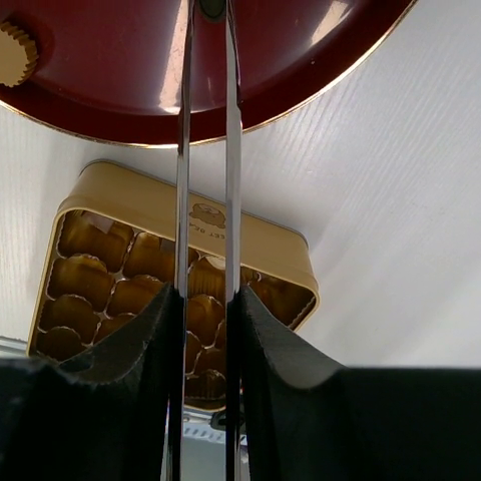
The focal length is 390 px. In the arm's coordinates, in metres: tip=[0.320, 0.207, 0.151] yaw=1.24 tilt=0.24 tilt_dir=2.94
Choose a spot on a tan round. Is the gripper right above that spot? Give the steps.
Tan round: pixel (6, 52)
Going straight down, the gripper lands at: (216, 144)
Error right in the picture ~ -0.110 m
Error up in the picture ~ 0.059 m
Picture right, in the arm's axes = (cos(yaw), sin(yaw)) = (cos(1.24), sin(1.24)) = (0.325, 0.946)
Picture up, in the arm's axes = (-sin(yaw), cos(yaw)) = (-0.946, 0.325)
Move = error right * picture right + error up * picture up = -0.110 * (0.325, 0.946) + 0.059 * (-0.946, 0.325) = (-0.092, -0.085) m
New position = tip + move = (0.320, 0.207) + (-0.092, -0.085) = (0.228, 0.122) m
Distance to move = sqrt((-0.092)**2 + (-0.085)**2) = 0.125 m
Lined up (within 0.02 m)? 0.125 >= 0.02, so no
